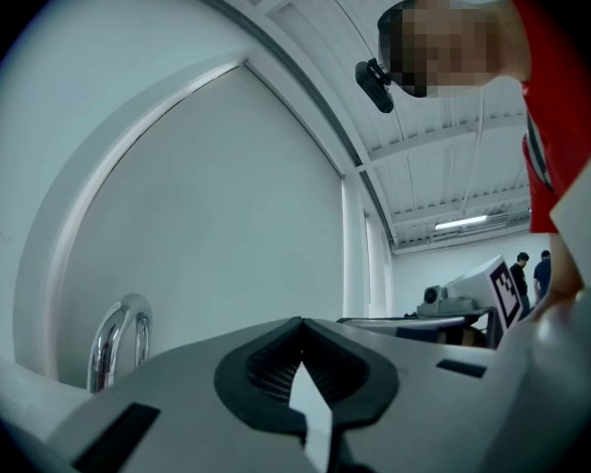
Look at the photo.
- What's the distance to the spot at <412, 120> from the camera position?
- 45.7 inches
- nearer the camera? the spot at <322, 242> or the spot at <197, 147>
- The spot at <197, 147>
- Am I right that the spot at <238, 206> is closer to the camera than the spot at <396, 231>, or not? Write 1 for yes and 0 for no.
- 1
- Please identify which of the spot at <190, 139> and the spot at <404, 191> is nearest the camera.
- The spot at <190, 139>
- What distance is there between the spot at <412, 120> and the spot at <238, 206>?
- 76.8 inches
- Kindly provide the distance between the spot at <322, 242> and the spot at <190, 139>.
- 36.4 inches
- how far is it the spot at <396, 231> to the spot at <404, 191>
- 52.1 inches
